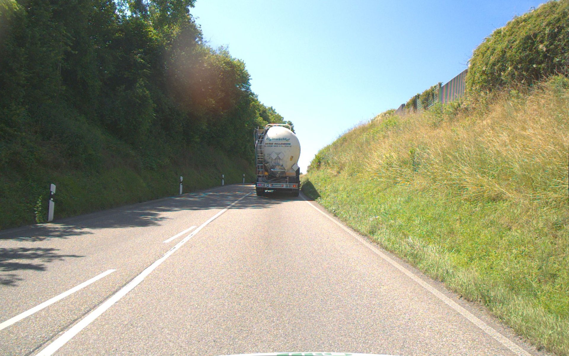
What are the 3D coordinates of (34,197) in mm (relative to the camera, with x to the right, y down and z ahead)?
(-7754, 655, 14551)

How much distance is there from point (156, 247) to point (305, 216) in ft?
27.0

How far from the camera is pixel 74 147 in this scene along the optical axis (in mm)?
19458

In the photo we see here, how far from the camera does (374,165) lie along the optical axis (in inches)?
870

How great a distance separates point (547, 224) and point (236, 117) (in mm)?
46807

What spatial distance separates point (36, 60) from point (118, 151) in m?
7.49

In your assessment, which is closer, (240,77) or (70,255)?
(70,255)

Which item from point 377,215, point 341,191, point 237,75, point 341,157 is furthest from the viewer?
point 237,75

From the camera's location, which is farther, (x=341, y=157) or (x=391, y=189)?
(x=341, y=157)

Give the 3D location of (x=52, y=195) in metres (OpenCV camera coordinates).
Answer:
(-7.78, 0.62, 15.76)

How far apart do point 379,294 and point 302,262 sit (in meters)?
2.41

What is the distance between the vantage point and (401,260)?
8911mm

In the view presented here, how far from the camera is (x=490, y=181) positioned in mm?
11539

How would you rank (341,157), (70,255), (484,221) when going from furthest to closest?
(341,157)
(484,221)
(70,255)

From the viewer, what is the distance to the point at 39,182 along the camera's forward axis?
50.3 ft

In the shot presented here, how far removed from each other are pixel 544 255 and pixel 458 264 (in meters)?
1.26

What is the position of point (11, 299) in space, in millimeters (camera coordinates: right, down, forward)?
(-3257, 1391, 5606)

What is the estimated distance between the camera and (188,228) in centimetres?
1305

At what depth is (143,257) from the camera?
8.74 m

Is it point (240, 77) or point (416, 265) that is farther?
point (240, 77)

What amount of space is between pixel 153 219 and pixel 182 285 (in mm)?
8705

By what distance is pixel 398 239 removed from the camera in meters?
10.5

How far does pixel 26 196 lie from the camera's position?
47.4 feet
